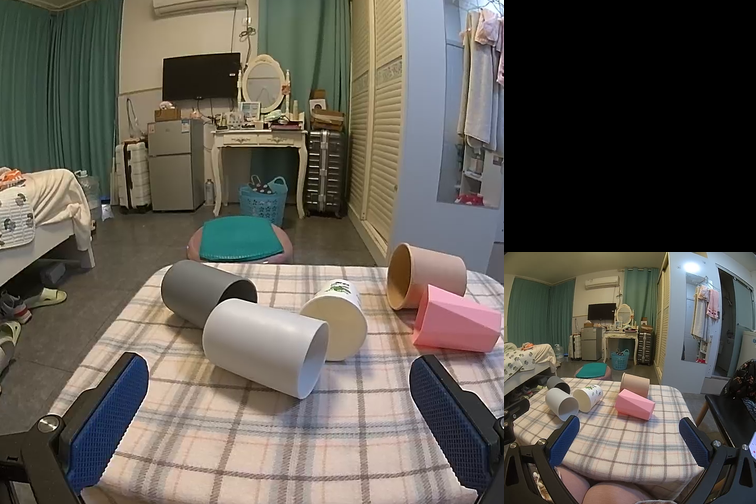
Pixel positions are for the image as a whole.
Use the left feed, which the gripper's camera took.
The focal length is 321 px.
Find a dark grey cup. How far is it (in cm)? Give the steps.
Location: (207, 293)
Endpoints: (197, 326), (217, 268)
Apparent size = sqrt((217 - 197)^2 + (326 - 268)^2) = 61 px
Actual size: about 6.8 cm
Distance = focal length * actual size / apparent size = 321 * 6.8 / 61 = 35.8 cm
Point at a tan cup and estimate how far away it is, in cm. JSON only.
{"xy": [425, 274], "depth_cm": 35.8}
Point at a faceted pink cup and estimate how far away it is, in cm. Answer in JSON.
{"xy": [456, 320], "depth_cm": 29.9}
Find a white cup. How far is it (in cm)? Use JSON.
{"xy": [266, 348], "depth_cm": 25.5}
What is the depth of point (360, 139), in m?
2.226
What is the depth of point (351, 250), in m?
2.001
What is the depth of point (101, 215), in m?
2.652
